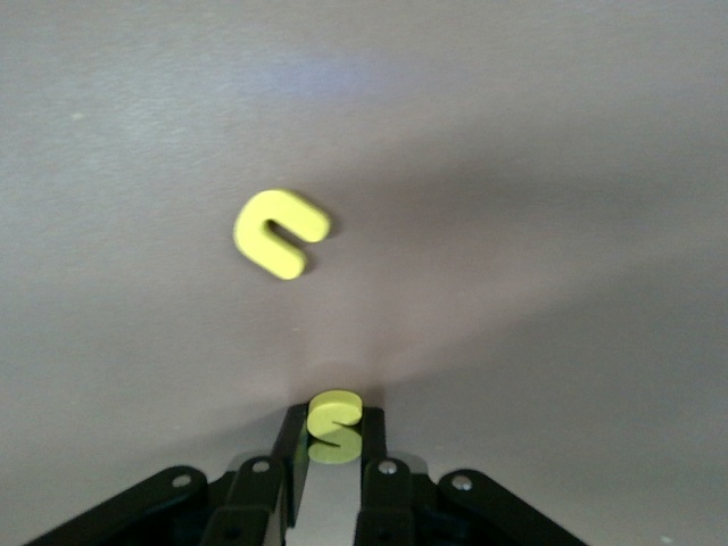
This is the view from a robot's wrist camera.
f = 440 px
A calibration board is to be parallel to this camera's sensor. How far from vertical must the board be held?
Around 75 degrees.

